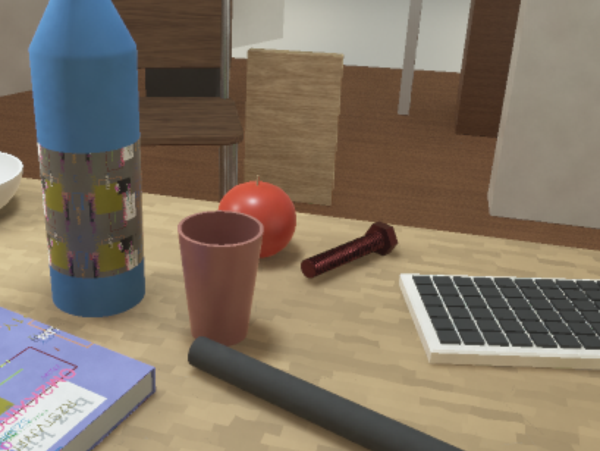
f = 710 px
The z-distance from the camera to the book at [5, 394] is 47.8 cm.
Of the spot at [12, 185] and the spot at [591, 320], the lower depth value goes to the spot at [591, 320].
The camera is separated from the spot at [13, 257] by 70.8 cm.
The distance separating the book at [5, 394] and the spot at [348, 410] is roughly 24.0 cm.
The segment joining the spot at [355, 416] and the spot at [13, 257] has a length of 41.1 cm.
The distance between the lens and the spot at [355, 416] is 48.9 cm.
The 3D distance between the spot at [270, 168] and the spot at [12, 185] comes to 188.8 cm.
